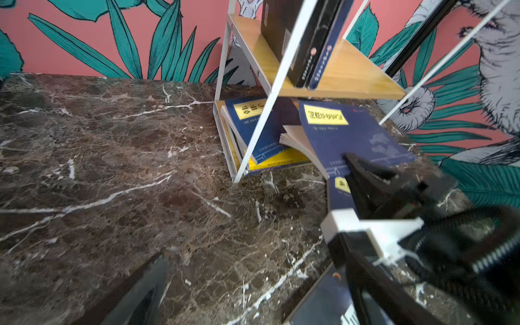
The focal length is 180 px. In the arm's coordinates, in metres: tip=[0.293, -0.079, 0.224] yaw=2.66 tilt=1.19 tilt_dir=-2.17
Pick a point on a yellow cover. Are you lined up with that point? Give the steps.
Yellow cover: at (289, 157)
Spot straight below the gripper: (210, 302)
Gap right in the picture ≈ 0.118 m
Gap up in the picture ≈ 0.212 m
Picture right, in the arm's axes = (cos(yaw), sin(yaw)) = (cos(2.66), sin(2.66)) = (-0.886, 0.463)
Picture up, in the arm's axes = (-sin(yaw), cos(yaw)) = (-0.463, -0.886)
Move = gap right × picture right + gap up × picture up = 0.118 × (-0.886, 0.463) + 0.212 × (-0.463, -0.886) = (-0.203, -0.133) m
New position = tip + move = (0.293, -0.079) + (-0.203, -0.133) = (0.090, -0.212) m
Length of the move = √((-0.203)² + (-0.133)²) = 0.243 m
Lined up (within 0.02 m)? 0.243 ≥ 0.02, so no
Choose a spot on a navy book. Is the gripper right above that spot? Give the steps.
Navy book: at (342, 130)
Spot straight below the gripper: (210, 302)
Gap right in the picture ≈ 0.169 m
Gap up in the picture ≈ 0.202 m
Picture right, in the arm's axes = (cos(yaw), sin(yaw)) = (cos(2.66), sin(2.66)) = (-0.886, 0.463)
Picture up, in the arm's axes = (-sin(yaw), cos(yaw)) = (-0.463, -0.886)
Move = gap right × picture right + gap up × picture up = 0.169 × (-0.886, 0.463) + 0.202 × (-0.463, -0.886) = (-0.243, -0.101) m
New position = tip + move = (0.293, -0.079) + (-0.243, -0.101) = (0.050, -0.180) m
Length of the move = √((-0.243)² + (-0.101)²) = 0.263 m
Lined up (within 0.02 m)? 0.263 ≥ 0.02, so no
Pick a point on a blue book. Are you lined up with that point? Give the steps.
Blue book: at (242, 111)
Spot straight below the gripper: (210, 302)
Gap right in the picture ≈ 0.013 m
Gap up in the picture ≈ 0.277 m
Picture right, in the arm's axes = (cos(yaw), sin(yaw)) = (cos(2.66), sin(2.66)) = (-0.886, 0.463)
Picture up, in the arm's axes = (-sin(yaw), cos(yaw)) = (-0.463, -0.886)
Move = gap right × picture right + gap up × picture up = 0.013 × (-0.886, 0.463) + 0.277 × (-0.463, -0.886) = (-0.140, -0.239) m
New position = tip + move = (0.293, -0.079) + (-0.140, -0.239) = (0.153, -0.318) m
Length of the move = √((-0.140)² + (-0.239)²) = 0.277 m
Lined up (within 0.02 m)? 0.277 ≥ 0.02, so no
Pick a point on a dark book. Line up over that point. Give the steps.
Dark book: at (280, 11)
Spot straight below the gripper: (210, 302)
Gap right in the picture ≈ 0.023 m
Gap up in the picture ≈ 0.251 m
Picture right, in the arm's axes = (cos(yaw), sin(yaw)) = (cos(2.66), sin(2.66)) = (-0.886, 0.463)
Picture up, in the arm's axes = (-sin(yaw), cos(yaw)) = (-0.463, -0.886)
Move = gap right × picture right + gap up × picture up = 0.023 × (-0.886, 0.463) + 0.251 × (-0.463, -0.886) = (-0.137, -0.212) m
New position = tip + move = (0.293, -0.079) + (-0.137, -0.212) = (0.156, -0.291) m
Length of the move = √((-0.137)² + (-0.212)²) = 0.252 m
Lined up already (within 0.02 m)? 0.252 ≥ 0.02, so no
